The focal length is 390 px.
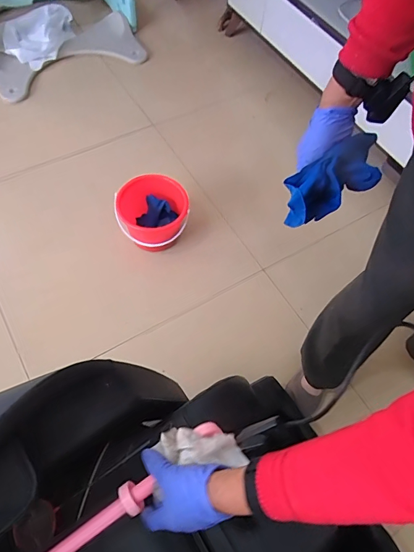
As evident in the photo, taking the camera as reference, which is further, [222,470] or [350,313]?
[350,313]

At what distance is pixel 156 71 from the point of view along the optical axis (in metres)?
1.802

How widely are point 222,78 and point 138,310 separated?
1215 millimetres

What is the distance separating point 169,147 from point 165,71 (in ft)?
1.481

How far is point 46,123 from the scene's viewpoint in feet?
5.347

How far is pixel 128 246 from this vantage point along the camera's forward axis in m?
1.363

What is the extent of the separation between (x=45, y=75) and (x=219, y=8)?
935 millimetres

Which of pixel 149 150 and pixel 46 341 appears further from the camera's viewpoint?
pixel 149 150

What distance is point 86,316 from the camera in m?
1.238

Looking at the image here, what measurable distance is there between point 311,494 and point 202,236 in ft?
3.540

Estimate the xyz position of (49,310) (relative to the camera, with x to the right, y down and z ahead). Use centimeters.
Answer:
(-50.8, 11.2, 126.0)

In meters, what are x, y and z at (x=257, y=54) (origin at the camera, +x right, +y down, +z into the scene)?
(0.244, -1.072, 1.895)

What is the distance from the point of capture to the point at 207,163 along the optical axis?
170.7cm

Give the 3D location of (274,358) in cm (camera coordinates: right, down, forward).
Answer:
(20.1, 24.8, 117.6)

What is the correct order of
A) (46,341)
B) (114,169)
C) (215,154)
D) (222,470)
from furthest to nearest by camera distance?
(215,154), (114,169), (46,341), (222,470)

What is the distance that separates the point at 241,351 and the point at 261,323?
11.2cm

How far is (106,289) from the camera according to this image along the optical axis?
4.249 ft

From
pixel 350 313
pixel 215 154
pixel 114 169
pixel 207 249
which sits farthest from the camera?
pixel 215 154

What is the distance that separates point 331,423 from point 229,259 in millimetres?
591

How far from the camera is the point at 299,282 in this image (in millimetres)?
1276

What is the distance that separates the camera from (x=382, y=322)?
29.92 inches

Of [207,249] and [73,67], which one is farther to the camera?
[73,67]

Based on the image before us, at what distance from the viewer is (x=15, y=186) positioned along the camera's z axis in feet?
4.760
